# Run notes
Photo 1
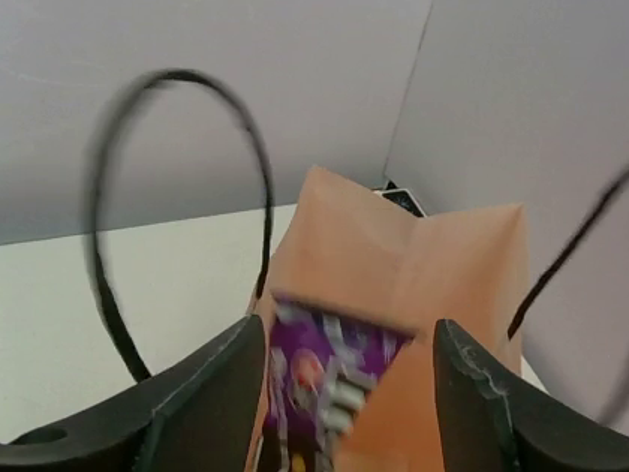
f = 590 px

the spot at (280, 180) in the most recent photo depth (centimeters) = 69.0
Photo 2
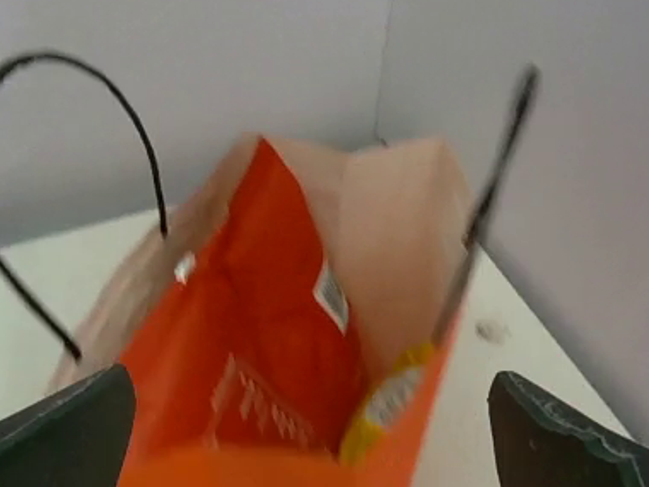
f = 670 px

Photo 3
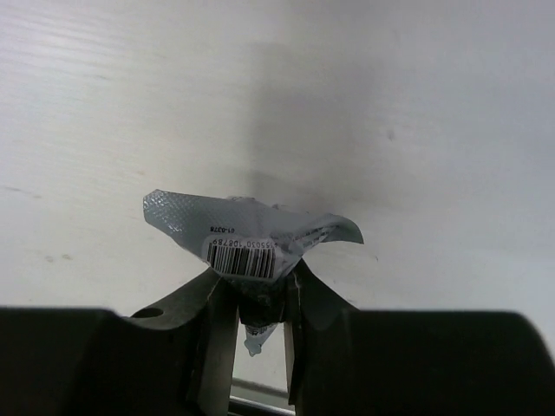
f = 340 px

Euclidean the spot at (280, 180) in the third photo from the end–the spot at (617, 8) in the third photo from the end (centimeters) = 39.2
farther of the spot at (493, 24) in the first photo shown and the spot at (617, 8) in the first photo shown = spot at (493, 24) in the first photo shown
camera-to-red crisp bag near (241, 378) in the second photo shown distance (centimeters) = 29.0
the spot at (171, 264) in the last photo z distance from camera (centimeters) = 20.0
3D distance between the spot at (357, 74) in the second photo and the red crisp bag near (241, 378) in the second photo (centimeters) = 52.5
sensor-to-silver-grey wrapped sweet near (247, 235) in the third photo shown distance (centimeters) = 11.5
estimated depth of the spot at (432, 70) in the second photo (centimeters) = 69.7
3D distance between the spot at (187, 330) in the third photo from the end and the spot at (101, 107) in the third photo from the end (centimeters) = 21.4
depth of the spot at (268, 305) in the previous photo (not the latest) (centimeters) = 31.0
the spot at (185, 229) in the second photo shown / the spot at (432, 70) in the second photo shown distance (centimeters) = 45.8
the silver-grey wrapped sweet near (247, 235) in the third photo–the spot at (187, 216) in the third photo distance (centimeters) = 2.1
